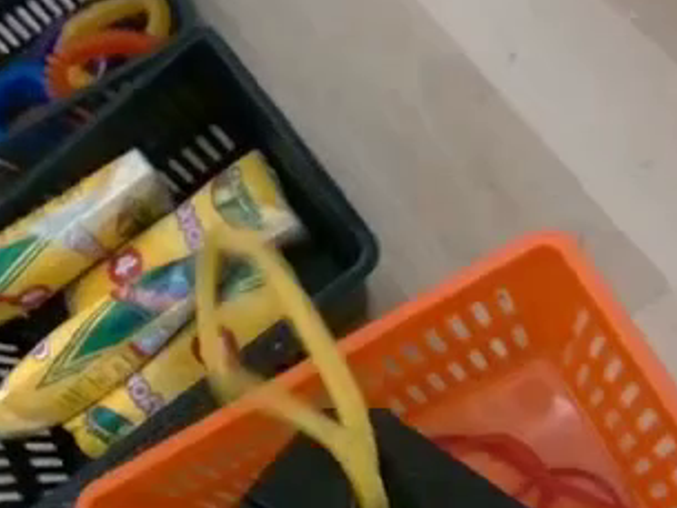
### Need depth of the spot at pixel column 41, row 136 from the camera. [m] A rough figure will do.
Its depth is about 0.27m.

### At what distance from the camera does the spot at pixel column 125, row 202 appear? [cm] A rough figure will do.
Depth: 24cm.

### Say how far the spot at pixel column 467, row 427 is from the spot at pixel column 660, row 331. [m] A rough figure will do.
It comes to 0.06m.

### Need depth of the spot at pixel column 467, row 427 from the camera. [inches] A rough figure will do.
Estimated at 9in.

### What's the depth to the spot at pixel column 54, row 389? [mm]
Maybe 232mm.

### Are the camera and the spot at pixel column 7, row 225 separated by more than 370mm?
nope

